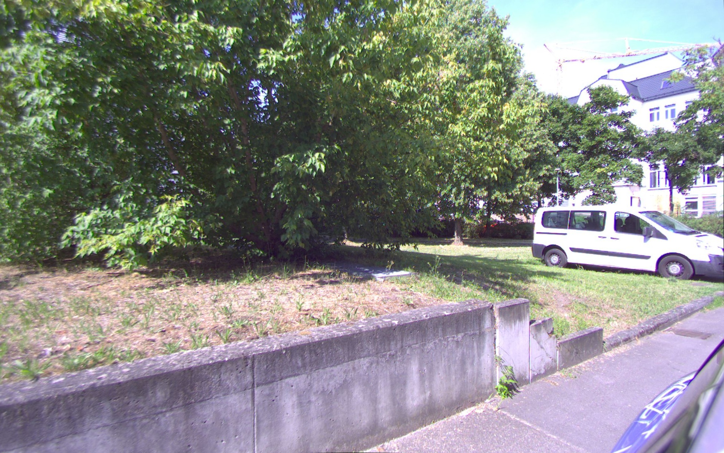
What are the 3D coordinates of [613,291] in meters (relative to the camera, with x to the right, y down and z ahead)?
(4.70, 1.23, 6.87)

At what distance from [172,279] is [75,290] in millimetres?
902

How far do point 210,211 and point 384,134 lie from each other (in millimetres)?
2531

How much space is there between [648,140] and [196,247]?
2573 centimetres

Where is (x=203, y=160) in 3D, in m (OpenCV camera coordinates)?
(-2.38, -0.92, 5.79)

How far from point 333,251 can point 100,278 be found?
4.17 meters

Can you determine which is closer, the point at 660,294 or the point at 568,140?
the point at 660,294

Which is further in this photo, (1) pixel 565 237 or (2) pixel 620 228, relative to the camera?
(1) pixel 565 237

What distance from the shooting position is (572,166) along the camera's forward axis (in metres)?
25.4

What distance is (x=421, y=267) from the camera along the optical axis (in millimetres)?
6104

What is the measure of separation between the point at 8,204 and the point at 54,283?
5.26ft

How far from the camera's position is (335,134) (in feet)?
15.3

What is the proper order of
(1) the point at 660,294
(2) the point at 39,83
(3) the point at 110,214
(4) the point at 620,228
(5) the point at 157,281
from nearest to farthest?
(2) the point at 39,83 → (5) the point at 157,281 → (3) the point at 110,214 → (1) the point at 660,294 → (4) the point at 620,228

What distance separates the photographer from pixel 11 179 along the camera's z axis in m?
4.95

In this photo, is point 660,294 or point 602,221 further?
point 602,221

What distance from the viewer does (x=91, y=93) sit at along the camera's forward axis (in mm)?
3557

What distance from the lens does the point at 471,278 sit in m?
6.09

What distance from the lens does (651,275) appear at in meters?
8.89

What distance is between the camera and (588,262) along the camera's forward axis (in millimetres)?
10901

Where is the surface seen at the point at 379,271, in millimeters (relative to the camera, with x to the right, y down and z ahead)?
(311, 660, 5235)

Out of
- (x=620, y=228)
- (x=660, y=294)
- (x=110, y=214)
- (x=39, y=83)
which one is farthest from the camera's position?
(x=620, y=228)

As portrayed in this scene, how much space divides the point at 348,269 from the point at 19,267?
15.9 feet

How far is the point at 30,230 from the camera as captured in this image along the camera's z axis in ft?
16.4
